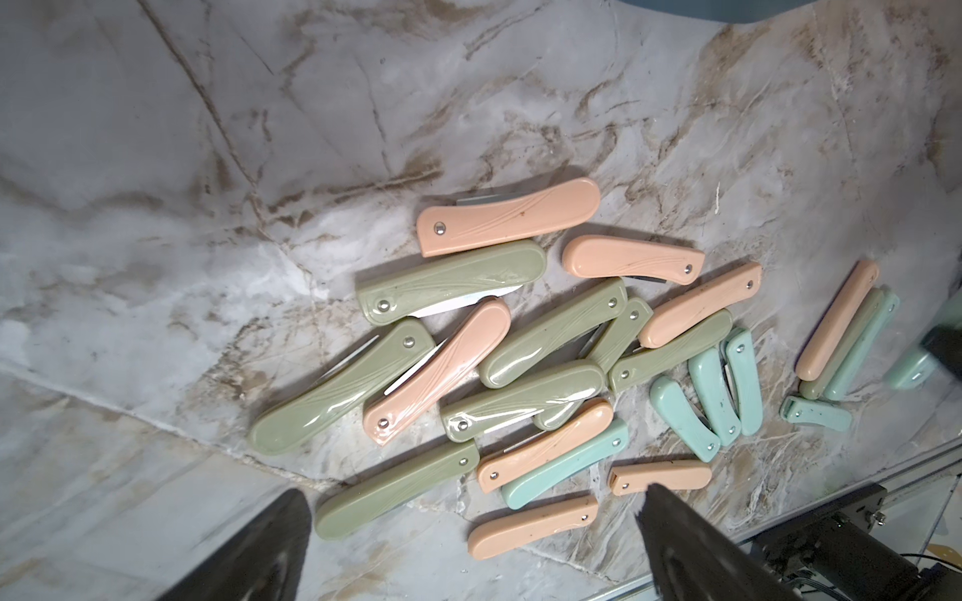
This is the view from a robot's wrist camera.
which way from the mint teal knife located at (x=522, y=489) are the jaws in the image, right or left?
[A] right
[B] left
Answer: B
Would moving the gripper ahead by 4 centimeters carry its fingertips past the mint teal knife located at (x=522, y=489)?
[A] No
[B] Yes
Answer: A
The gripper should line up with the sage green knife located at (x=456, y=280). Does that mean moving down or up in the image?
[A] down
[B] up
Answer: B
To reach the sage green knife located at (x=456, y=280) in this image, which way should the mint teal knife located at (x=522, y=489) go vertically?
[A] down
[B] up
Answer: B
